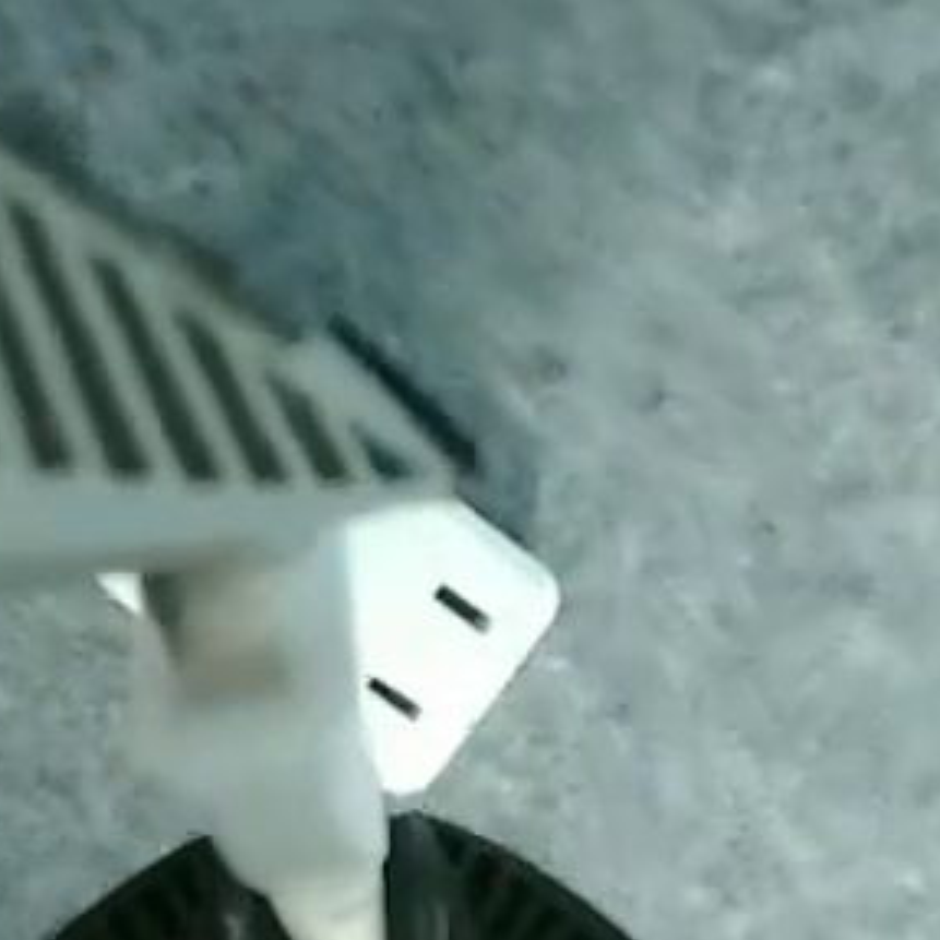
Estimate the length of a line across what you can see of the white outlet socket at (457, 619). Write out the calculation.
Physical span ≈ 2.8 cm
Edge pixels: (443, 503), (471, 734)
Span in pixels = √((471 − 443)² + (734 − 503)²) = 233 px
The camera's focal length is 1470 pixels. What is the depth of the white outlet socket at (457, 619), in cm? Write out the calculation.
Distance from the camera = focal length × physical span / span in pixels = 1470 × 2.8 / 233 = 17.7 cm
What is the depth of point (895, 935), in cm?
19.1
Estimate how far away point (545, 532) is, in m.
0.177
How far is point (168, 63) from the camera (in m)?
0.163
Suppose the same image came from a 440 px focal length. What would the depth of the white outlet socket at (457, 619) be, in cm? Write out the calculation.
Distance from the camera = focal length × physical span / span in pixels = 440 × 2.8 / 233 = 5.3 cm
